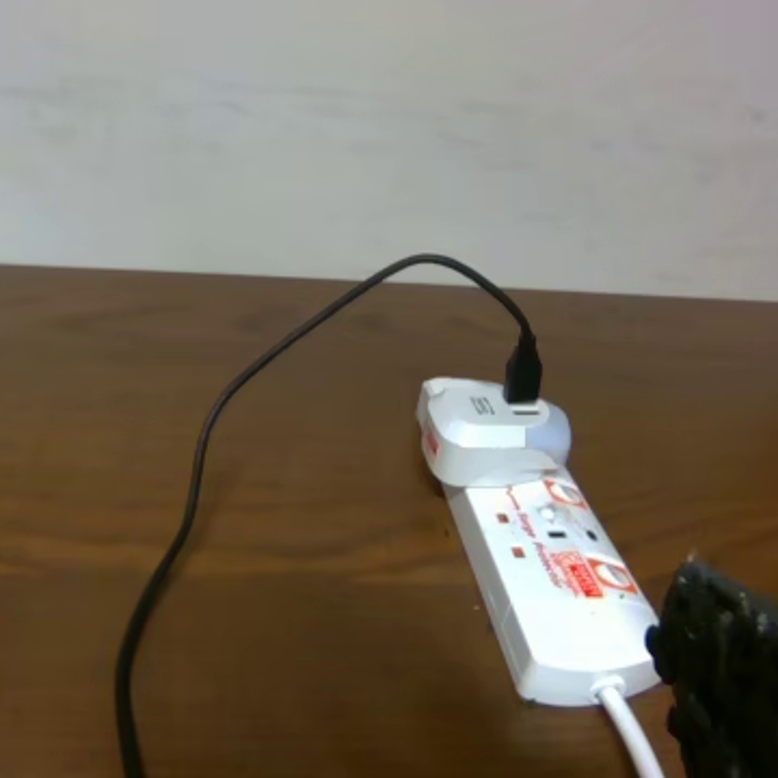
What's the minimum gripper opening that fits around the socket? 0.065 m
